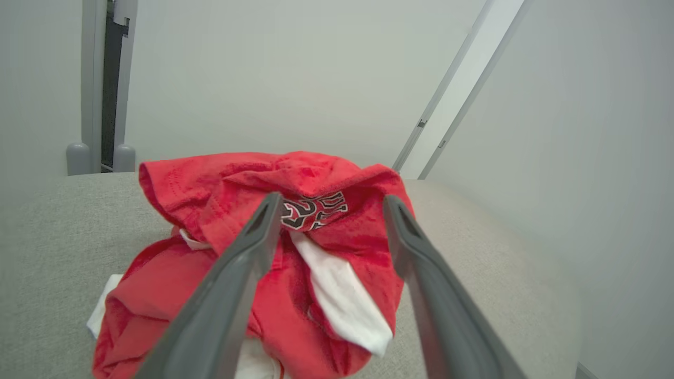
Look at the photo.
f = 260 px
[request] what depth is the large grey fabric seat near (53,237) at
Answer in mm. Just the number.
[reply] 221
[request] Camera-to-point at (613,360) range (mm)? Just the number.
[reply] 622
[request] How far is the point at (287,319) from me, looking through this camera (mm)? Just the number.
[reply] 149
